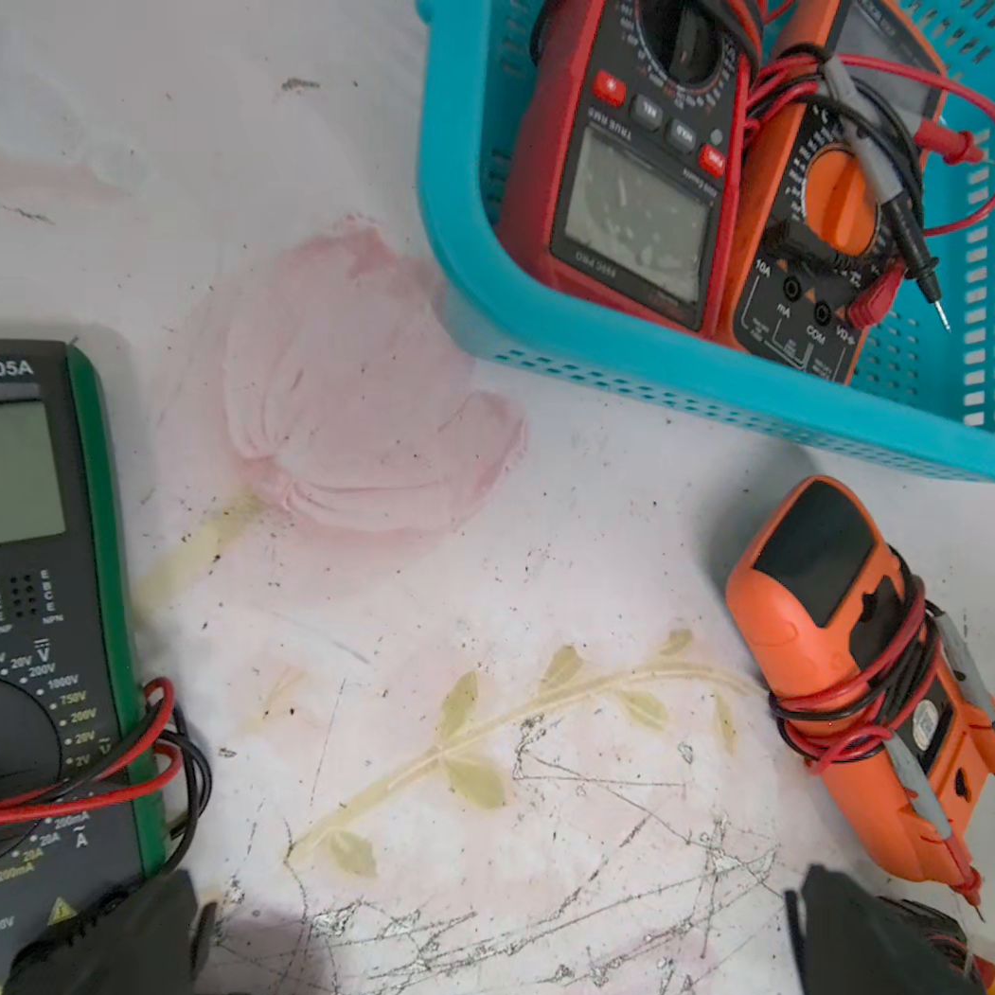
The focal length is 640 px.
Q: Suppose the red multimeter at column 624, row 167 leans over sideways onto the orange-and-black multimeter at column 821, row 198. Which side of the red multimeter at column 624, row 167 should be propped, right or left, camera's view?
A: right
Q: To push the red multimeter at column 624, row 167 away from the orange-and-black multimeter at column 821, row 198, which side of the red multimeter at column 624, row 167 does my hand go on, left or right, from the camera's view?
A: right
